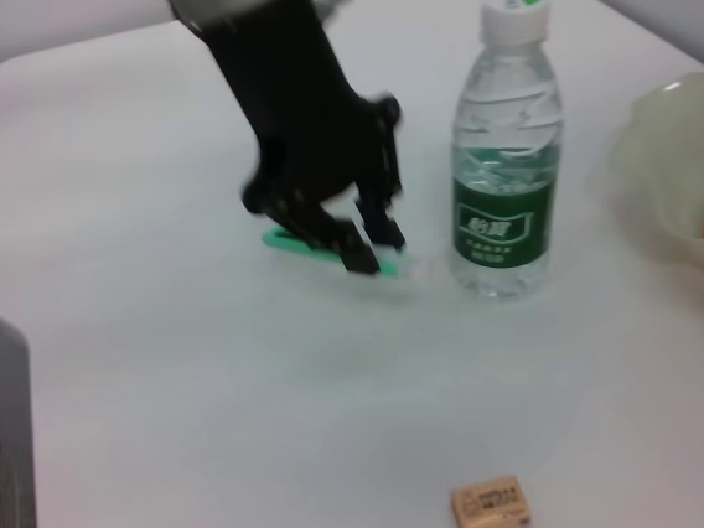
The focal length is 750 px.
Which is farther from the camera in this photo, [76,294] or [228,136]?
[228,136]

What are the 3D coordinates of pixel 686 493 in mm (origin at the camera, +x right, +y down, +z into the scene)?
(157, 108, 353)

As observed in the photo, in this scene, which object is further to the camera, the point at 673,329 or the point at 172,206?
the point at 172,206

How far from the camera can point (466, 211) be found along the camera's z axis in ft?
1.40

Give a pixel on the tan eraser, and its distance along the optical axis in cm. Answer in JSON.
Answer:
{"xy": [492, 511], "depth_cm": 34.3}

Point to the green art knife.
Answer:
(296, 243)

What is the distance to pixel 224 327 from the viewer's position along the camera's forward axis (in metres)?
0.46

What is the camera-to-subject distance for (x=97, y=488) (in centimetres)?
38.6

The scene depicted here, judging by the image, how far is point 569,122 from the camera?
1.996 feet

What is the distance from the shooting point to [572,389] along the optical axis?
0.40m

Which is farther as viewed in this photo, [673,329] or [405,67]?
[405,67]

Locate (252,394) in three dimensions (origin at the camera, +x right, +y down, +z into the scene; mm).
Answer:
(-56, 73, 422)

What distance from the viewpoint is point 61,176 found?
61.3 centimetres

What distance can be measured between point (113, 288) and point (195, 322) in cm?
7.1

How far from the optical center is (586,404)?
396mm

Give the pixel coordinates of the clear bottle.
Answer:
(505, 161)

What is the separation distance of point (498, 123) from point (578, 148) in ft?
0.71

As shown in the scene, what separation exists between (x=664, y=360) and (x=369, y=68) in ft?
1.35

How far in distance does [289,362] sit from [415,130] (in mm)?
263

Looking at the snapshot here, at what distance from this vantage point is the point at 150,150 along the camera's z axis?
0.63 metres
